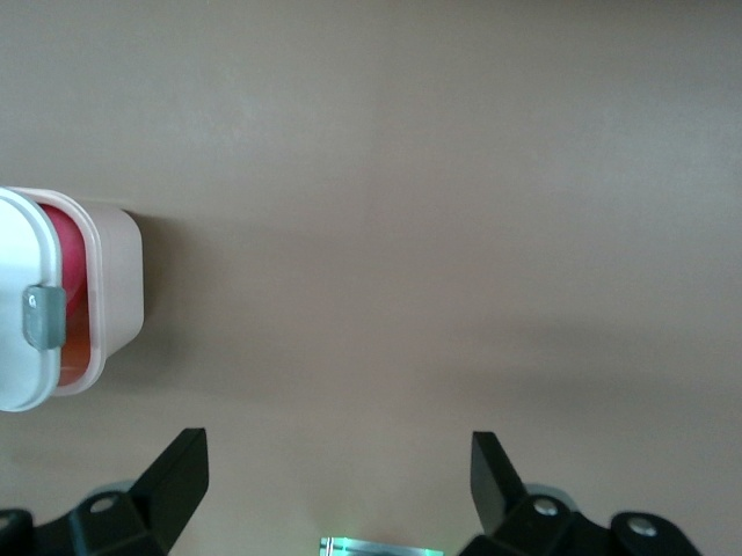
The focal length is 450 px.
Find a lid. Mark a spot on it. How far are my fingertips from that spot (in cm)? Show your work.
Where the fingertips would meet: at (344, 443), depth ≈ 16.4 cm
Lid: at (31, 294), depth ≈ 43.9 cm
Ahead = object depth - fingertip depth = 43.9 - 16.4 = 27.5 cm
Right of the fingertips ≈ -32.8 cm
Down from the fingertips ≈ -4.5 cm
Straight-line distance = √(ahead² + right² + down²) = √(27.5² + (-32.8)² + (-4.5)²) = 43.0 cm
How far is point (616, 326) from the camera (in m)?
0.61
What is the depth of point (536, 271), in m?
0.60
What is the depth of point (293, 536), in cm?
69.2
